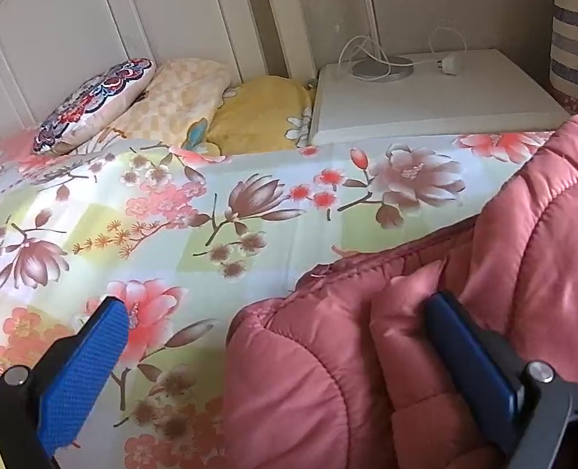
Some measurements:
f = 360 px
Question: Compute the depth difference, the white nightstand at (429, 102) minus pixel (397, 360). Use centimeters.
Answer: 54.3 cm

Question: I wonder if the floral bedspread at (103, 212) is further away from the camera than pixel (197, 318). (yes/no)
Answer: yes

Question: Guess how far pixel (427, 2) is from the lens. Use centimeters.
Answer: 74.3 cm

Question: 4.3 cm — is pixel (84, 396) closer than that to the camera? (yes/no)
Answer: no

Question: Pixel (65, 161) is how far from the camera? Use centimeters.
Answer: 34.0 cm

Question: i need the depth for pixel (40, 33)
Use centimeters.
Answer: 83.7 cm

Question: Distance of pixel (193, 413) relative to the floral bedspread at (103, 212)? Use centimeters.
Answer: 20.3 cm

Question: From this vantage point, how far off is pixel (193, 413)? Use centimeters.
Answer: 17.6 cm

